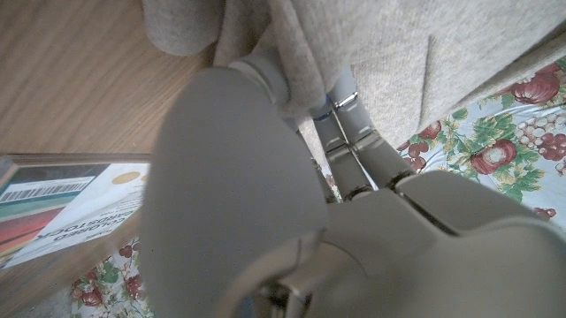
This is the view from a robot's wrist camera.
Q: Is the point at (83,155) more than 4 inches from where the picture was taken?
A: yep
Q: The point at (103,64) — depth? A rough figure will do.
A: 14 centimeters
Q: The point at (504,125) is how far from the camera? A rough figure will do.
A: 45 centimeters
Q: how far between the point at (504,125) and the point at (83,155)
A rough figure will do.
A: 76 centimeters
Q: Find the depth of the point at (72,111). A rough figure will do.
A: 15 centimeters
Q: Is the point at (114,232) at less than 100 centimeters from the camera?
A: yep
